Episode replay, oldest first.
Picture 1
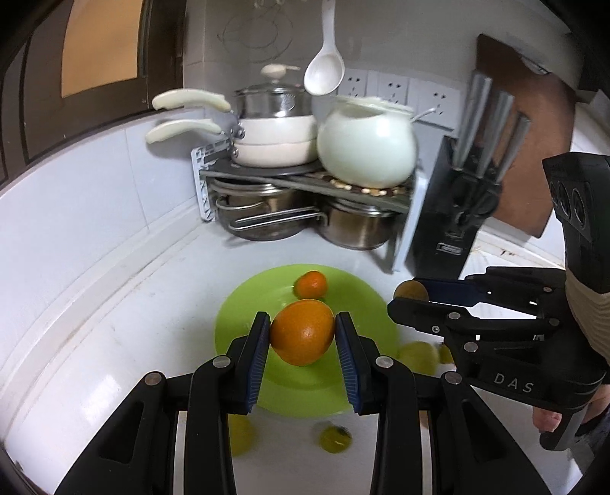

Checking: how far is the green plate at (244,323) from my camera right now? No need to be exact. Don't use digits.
Two hundred seventy-four millimetres.

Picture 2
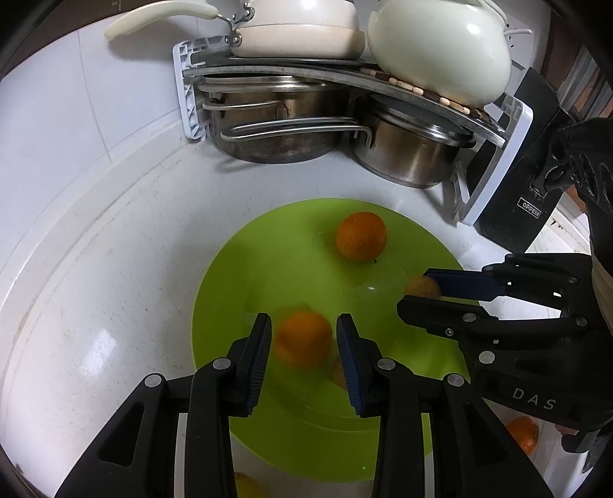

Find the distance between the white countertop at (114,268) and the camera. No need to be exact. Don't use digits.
One hundred seventy-five millimetres.

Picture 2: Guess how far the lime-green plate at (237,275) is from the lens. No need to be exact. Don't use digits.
One hundred sixty-five millimetres.

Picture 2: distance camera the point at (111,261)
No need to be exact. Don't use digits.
One hundred seventy-nine millimetres.

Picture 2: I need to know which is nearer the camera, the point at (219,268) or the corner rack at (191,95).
The point at (219,268).

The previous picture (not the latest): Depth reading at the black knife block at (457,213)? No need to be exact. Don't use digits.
Two hundred seventy-five millimetres.

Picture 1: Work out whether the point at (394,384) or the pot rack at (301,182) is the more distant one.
The pot rack at (301,182).

